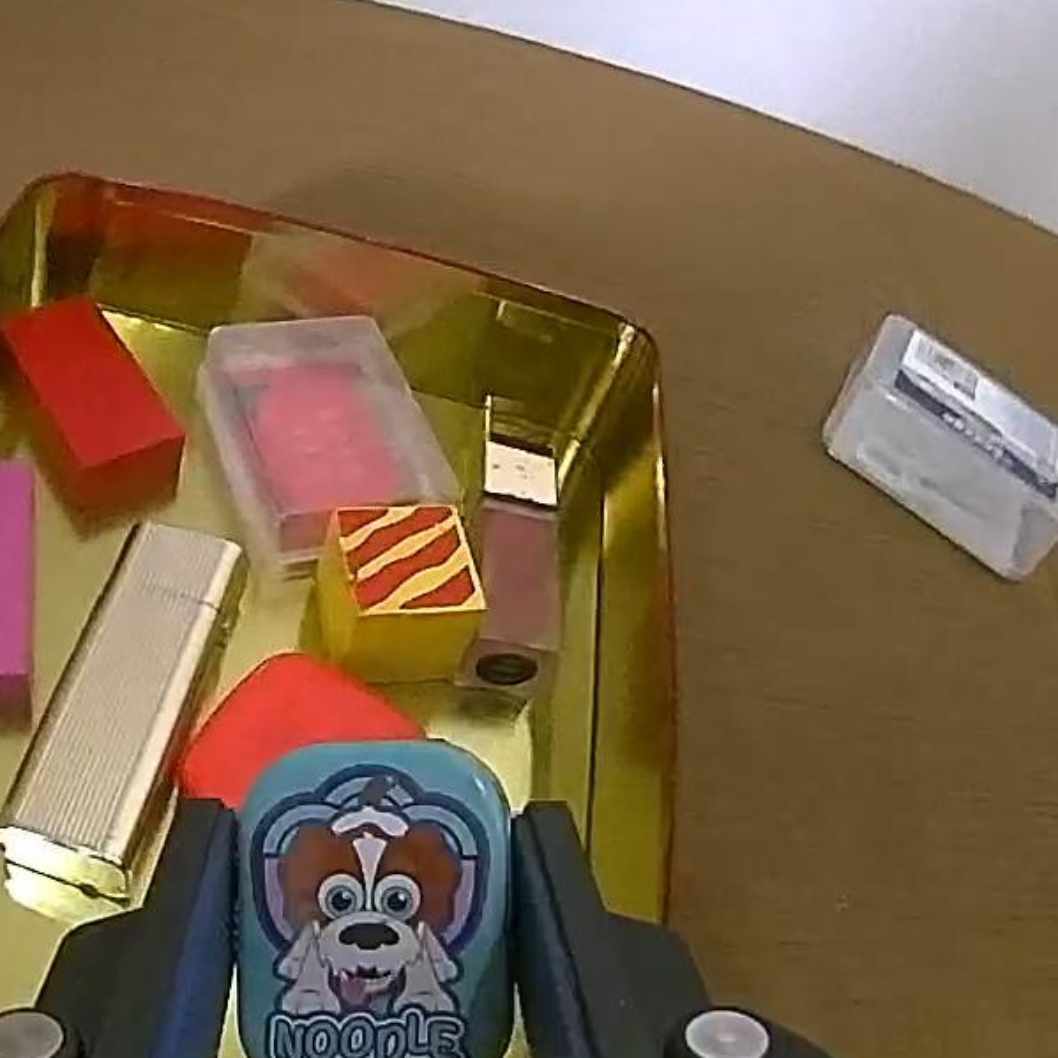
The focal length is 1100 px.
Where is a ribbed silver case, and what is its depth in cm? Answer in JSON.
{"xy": [128, 705], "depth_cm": 22.0}
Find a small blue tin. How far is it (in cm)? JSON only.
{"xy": [373, 919], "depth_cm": 10.5}
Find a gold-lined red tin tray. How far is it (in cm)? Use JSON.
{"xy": [629, 486], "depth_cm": 27.0}
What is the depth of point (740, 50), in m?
0.496
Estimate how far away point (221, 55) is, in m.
0.432
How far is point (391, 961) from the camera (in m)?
0.105
